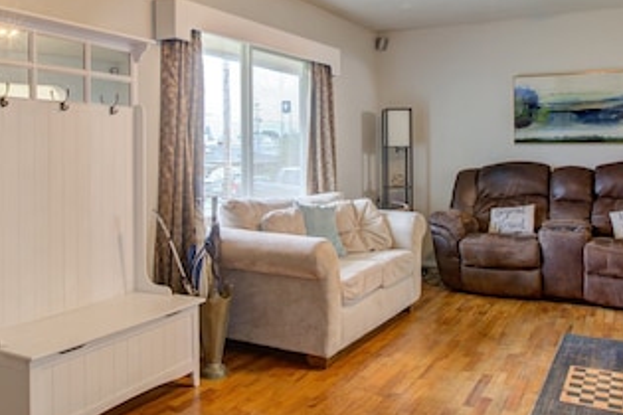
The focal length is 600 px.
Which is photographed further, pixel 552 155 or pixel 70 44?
pixel 552 155

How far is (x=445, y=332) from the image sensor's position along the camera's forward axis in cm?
405

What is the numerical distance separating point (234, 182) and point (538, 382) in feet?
7.56

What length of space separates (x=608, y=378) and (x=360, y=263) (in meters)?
1.93

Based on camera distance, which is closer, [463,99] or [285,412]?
[285,412]

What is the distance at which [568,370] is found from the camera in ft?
7.14

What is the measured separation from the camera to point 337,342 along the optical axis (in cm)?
339

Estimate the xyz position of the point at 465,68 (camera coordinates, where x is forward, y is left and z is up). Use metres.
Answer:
(5.81, -1.50, 1.37)

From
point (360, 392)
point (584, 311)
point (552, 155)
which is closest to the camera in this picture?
point (360, 392)

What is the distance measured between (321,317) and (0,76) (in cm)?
196

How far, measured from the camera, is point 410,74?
6052mm

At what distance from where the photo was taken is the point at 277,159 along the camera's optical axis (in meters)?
4.78

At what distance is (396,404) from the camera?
2935 mm

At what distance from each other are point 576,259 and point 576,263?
0.03m

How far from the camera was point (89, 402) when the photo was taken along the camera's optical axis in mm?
2486

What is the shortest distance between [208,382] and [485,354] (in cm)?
161

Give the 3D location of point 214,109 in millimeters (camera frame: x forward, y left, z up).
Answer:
(4087, 665, 678)

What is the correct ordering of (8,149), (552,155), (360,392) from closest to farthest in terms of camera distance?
(8,149)
(360,392)
(552,155)

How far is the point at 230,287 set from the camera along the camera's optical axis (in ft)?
11.3

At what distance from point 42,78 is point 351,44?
350cm

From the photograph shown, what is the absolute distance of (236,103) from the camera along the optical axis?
14.0 ft

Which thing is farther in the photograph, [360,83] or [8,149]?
[360,83]

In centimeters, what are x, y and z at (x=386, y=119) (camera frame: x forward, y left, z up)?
(596, -75, 89)
